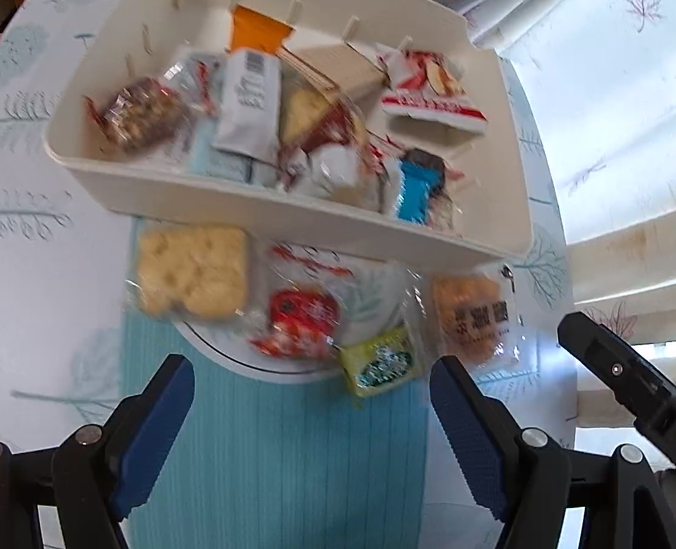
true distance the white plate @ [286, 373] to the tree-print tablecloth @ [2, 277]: 22.4 cm
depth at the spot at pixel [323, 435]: 25.3 cm
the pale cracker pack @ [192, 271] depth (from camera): 21.3 cm
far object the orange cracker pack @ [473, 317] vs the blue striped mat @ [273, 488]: the orange cracker pack
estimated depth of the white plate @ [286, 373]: 25.3 cm
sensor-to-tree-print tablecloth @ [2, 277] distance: 18.5 cm
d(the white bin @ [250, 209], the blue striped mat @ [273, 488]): 19.2 cm
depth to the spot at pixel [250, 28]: 23.8 cm
